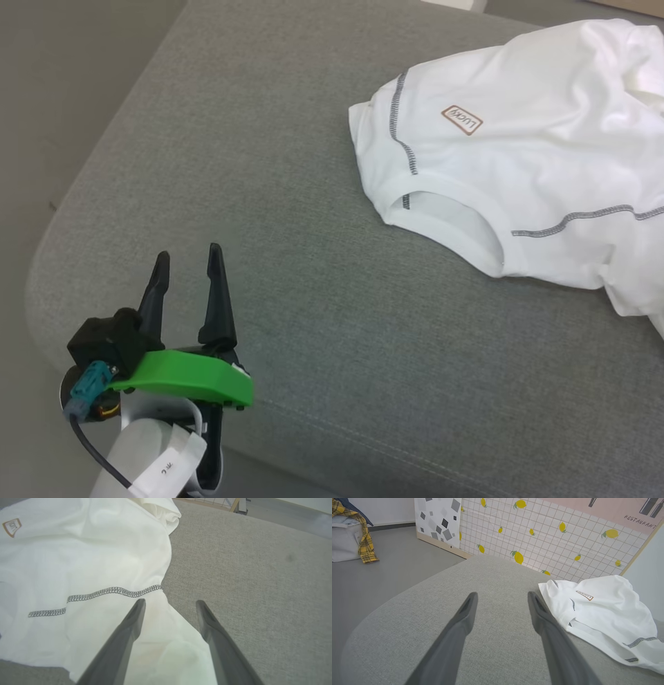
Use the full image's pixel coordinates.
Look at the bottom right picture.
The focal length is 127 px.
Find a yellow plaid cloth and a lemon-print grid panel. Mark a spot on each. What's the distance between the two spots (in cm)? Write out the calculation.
Yellow plaid cloth: at (363, 537), depth ≈ 83.5 cm
Lemon-print grid panel: at (552, 537), depth ≈ 85.6 cm
Gap in the image plane ≈ 132.0 cm
Depth gap = 85.6 − 83.5 = 2.1 cm
Distance = √(gap in the image plane² + depth gap²) = √(132.0² + 2.1²) = 132.0 cm
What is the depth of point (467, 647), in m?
0.205
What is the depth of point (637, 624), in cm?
26.0
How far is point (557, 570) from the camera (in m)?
0.942
